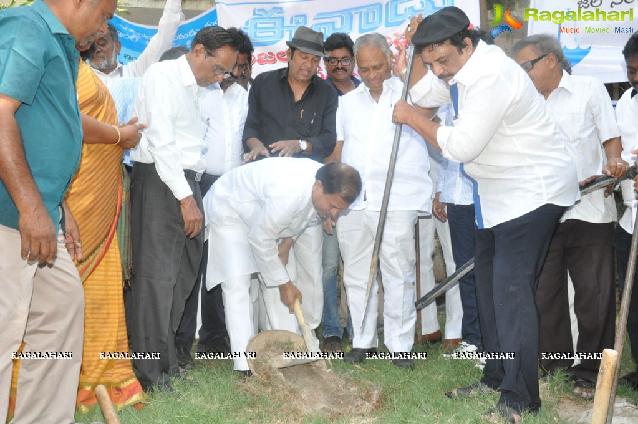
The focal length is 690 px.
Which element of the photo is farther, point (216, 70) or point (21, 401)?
point (216, 70)

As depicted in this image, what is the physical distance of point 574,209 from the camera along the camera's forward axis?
405 centimetres

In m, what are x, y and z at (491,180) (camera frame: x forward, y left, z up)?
(3.42, -0.86, 0.16)

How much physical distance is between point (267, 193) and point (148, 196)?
27.3 inches

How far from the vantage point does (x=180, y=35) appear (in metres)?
6.81

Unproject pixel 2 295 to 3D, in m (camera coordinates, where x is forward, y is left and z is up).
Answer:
(2.49, 1.15, -0.30)

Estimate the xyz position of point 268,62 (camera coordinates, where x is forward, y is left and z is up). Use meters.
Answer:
(6.42, 0.47, 1.40)

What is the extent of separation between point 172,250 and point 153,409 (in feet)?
2.95

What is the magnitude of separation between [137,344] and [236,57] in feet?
5.80

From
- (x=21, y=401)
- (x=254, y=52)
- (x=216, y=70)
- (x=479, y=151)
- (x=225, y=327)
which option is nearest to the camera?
(x=21, y=401)

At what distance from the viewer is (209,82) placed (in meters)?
4.06

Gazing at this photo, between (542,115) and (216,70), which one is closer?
(542,115)

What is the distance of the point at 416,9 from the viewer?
5.92 metres

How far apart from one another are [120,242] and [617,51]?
4.27 m

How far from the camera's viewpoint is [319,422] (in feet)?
11.0

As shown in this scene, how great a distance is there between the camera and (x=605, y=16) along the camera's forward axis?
570 centimetres

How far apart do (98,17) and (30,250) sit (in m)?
0.94

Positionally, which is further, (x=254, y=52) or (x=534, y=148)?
(x=254, y=52)

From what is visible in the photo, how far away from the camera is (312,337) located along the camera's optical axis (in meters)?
4.12

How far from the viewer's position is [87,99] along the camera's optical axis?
351 centimetres

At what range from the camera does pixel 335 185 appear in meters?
3.95

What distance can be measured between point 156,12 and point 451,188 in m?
4.94

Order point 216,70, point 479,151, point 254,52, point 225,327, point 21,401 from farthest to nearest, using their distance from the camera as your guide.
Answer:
1. point 254,52
2. point 225,327
3. point 216,70
4. point 479,151
5. point 21,401
